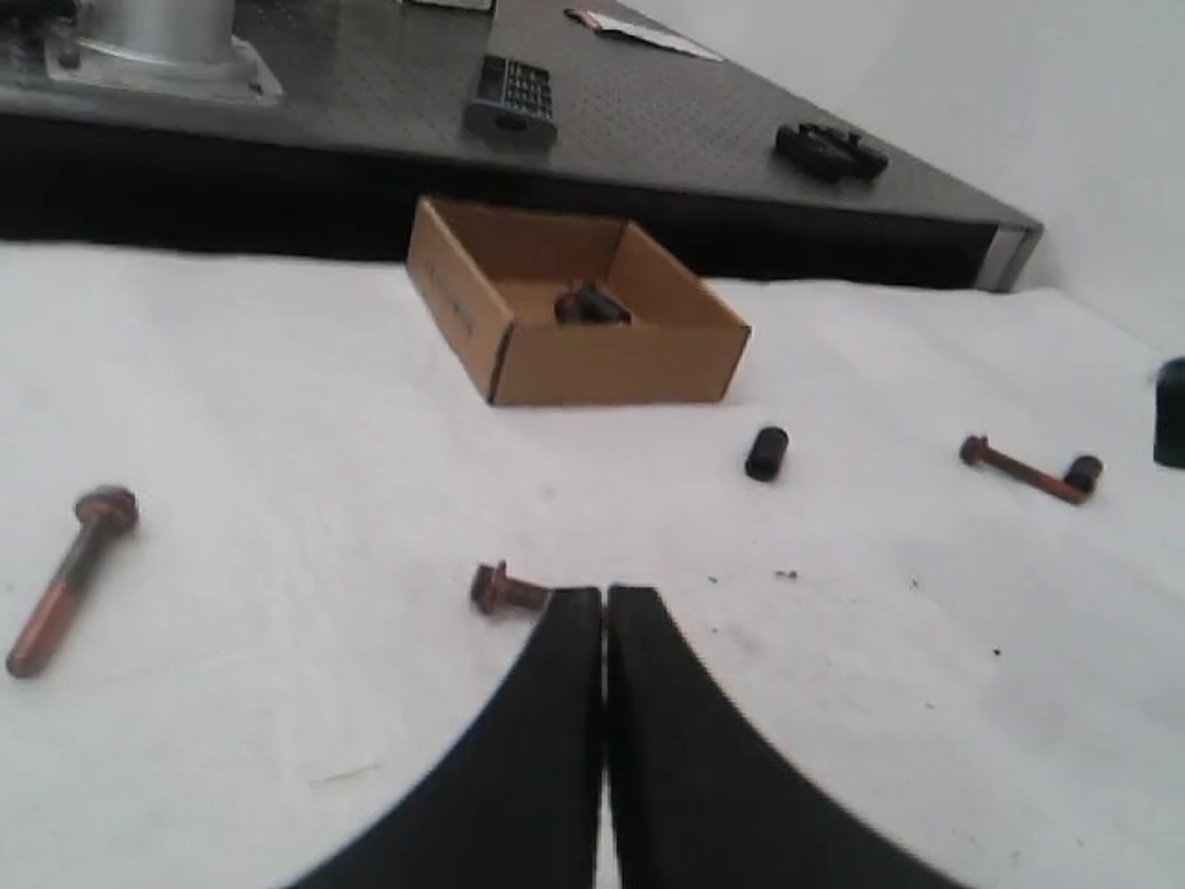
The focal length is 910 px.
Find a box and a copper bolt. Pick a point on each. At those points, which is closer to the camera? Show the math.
Box: at (537, 362), depth ≈ 46.1 cm
Copper bolt: at (108, 513), depth ≈ 31.8 cm
Compare the depths: 31.8 < 46.1
Answer: copper bolt
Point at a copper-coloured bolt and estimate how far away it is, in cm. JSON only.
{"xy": [495, 591], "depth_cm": 33.9}
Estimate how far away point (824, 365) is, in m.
0.630
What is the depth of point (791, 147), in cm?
89.1
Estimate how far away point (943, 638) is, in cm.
40.4
